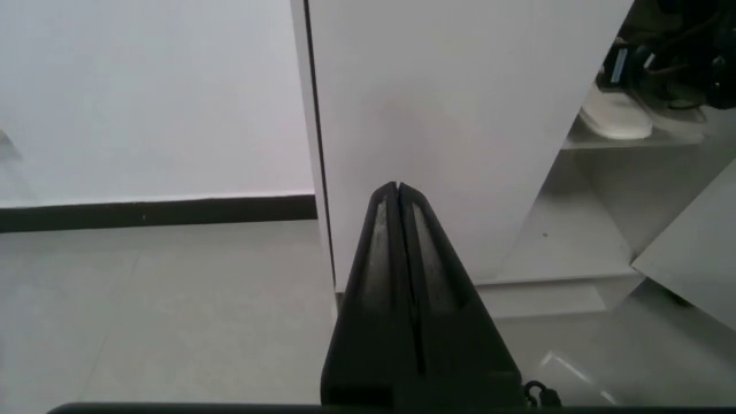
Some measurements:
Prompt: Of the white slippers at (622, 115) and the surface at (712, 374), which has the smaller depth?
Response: the white slippers at (622, 115)

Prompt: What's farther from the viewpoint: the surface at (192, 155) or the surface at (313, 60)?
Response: the surface at (192, 155)

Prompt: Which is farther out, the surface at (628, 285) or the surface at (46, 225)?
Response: the surface at (46, 225)

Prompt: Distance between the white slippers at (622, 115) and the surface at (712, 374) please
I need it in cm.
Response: 47.9cm

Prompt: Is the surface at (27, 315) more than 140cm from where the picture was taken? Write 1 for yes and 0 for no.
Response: 0

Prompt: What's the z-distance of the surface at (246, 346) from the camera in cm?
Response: 54.6cm

